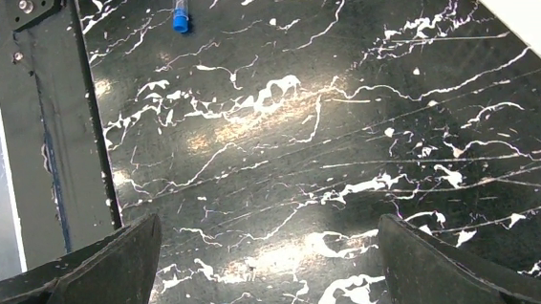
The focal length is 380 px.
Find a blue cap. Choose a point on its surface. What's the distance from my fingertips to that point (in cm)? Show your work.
Where the fingertips would meet: at (267, 223), depth ≈ 14.9 cm
Blue cap: at (180, 17), depth ≈ 33.7 cm
Ahead = object depth − fingertip depth = 33.7 − 14.9 = 18.8 cm
Right of the fingertips ≈ -8.2 cm
Down from the fingertips ≈ -16.1 cm
Straight-line distance = √(ahead² + right² + down²) = √(18.8² + (-8.2)² + (-16.1)²) = 26.1 cm
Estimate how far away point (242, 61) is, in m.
0.326
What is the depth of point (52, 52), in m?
0.400
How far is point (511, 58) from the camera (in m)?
0.258
